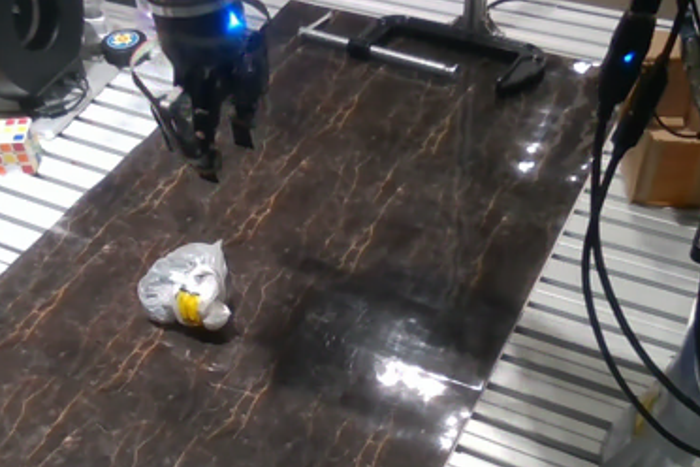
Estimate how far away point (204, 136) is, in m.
0.770
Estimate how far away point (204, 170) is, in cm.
79.8
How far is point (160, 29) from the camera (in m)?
0.707
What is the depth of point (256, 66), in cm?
80.5
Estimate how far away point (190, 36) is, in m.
0.698
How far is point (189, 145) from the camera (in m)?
0.756
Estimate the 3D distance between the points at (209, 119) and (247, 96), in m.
0.054
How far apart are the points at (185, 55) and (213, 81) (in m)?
0.039
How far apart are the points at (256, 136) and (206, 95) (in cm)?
9.9
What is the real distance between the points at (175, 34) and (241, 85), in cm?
9.4
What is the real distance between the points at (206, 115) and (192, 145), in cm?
2.9
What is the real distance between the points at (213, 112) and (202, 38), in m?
0.075
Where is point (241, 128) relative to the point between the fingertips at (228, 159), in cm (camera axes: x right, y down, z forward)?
1.2, -3.1, 0.9
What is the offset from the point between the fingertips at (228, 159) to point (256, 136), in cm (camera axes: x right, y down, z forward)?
2.6, -2.4, 0.8
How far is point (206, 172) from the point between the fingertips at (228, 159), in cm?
4.2
